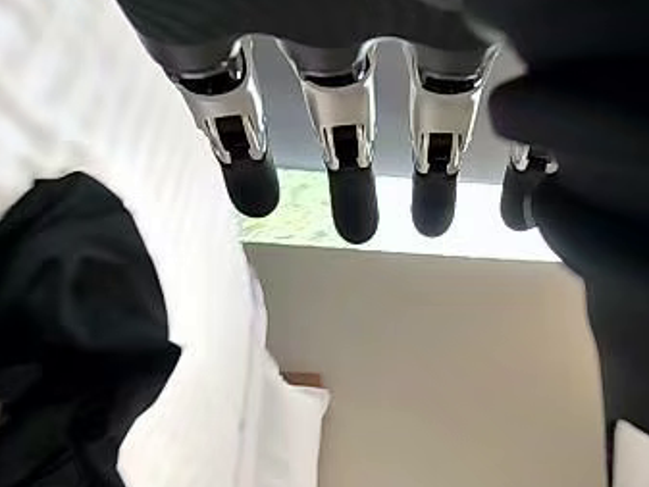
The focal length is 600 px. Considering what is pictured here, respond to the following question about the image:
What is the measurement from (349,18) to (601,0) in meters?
0.045

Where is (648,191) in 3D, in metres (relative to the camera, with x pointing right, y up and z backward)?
(0.035, 0.006, -0.064)

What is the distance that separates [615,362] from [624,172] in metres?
0.032

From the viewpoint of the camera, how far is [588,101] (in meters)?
0.063

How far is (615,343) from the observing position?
0.080 m

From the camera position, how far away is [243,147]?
0.543ft

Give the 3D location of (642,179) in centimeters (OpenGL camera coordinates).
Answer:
(3.4, 0.7, -6.3)

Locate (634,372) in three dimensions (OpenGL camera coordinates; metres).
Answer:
(0.044, -0.018, -0.079)

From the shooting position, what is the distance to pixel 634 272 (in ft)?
0.228

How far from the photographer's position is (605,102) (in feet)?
0.202

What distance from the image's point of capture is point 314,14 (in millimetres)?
95

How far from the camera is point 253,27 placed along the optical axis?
0.332 ft

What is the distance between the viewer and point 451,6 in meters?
0.075

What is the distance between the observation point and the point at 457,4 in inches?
2.84
